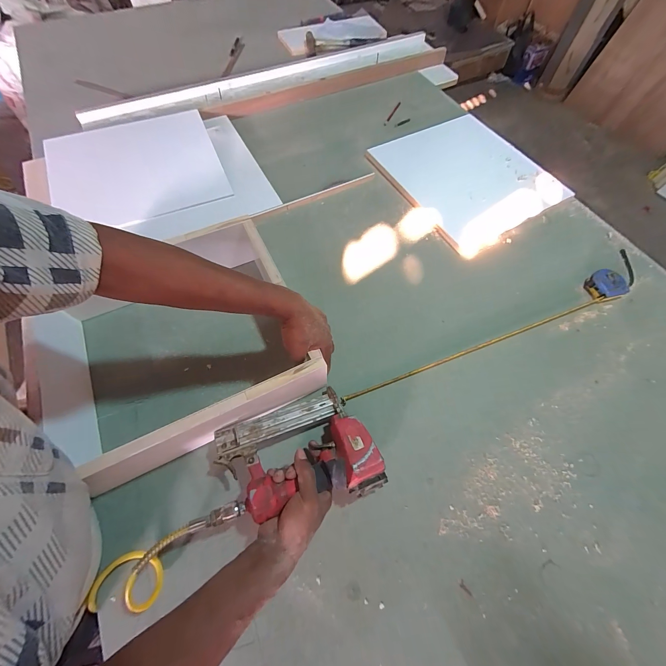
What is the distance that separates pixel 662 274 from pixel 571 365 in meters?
0.384

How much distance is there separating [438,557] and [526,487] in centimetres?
18.3

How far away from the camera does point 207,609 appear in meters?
0.312

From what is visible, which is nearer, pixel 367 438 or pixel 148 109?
pixel 367 438

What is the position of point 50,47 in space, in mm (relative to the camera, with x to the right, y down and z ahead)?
(-1113, -1124, 1159)

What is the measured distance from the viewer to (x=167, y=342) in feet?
1.922

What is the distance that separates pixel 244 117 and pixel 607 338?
1130 millimetres

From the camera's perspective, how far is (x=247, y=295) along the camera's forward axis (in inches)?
14.57

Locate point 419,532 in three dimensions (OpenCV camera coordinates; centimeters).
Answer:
(13.1, 30.2, 44.5)

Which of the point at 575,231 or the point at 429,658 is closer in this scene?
the point at 429,658

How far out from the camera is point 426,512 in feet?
1.502

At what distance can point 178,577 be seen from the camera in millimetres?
413

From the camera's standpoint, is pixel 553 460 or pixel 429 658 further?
pixel 553 460

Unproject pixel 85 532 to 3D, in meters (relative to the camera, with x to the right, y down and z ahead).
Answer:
(-0.274, 0.221, 0.327)

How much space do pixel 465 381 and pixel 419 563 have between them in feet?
0.991

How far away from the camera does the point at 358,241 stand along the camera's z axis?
0.698m

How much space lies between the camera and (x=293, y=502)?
0.388 meters

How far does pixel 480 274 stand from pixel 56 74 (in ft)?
5.718

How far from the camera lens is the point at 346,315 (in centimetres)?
61.7

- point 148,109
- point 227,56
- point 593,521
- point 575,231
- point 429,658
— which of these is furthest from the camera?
point 227,56

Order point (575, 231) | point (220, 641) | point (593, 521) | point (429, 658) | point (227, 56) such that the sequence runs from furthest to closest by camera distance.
1. point (227, 56)
2. point (575, 231)
3. point (593, 521)
4. point (429, 658)
5. point (220, 641)

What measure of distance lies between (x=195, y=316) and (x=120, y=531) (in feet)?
1.214

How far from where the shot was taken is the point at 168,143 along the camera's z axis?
2.717 feet
